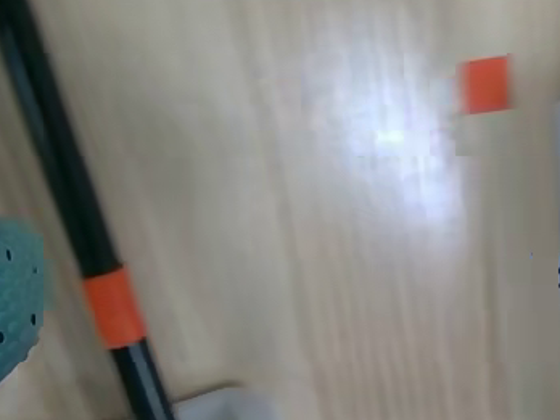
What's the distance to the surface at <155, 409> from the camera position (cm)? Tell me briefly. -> The camera is separated from the surface at <155, 409> by 18.2 cm.
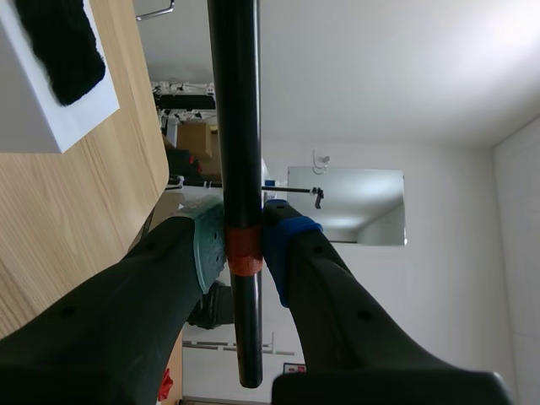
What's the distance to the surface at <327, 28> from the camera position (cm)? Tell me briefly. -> The camera is separated from the surface at <327, 28> by 175.6 cm.
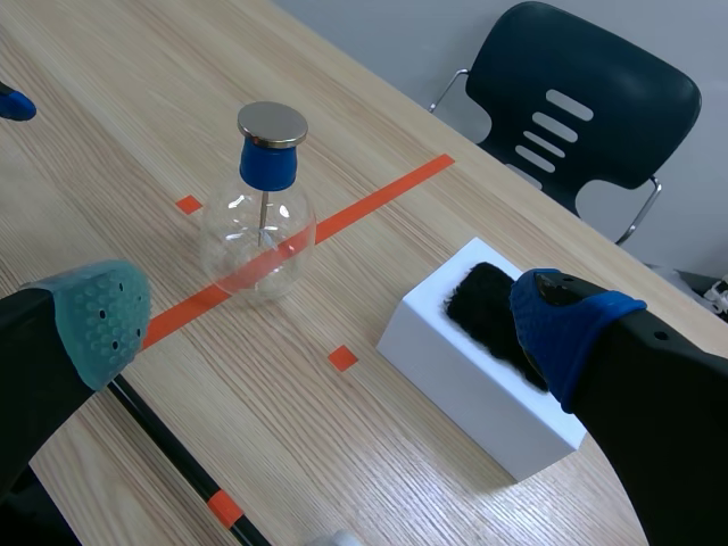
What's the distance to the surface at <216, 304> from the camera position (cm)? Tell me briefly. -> The camera is separated from the surface at <216, 304> by 37.7 cm.
